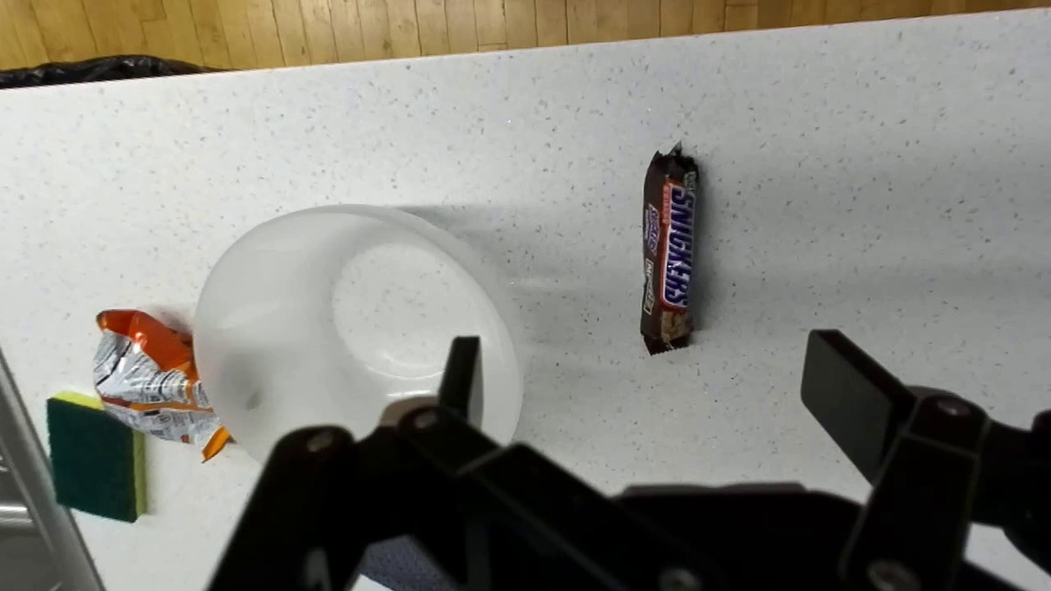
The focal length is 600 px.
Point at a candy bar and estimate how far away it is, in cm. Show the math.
Location: (669, 255)
Edges: (664, 352), (672, 148)
Size in pixels = √((672 − 664)² + (352 − 148)²) = 204 px
True size ≈ 13.5 cm
Distance from the camera = focal length × true size ÷ size in pixels = 600 × 13.5 ÷ 204 = 39.7 cm
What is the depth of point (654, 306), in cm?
38.4
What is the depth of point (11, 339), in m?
0.49
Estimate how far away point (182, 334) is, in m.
0.46
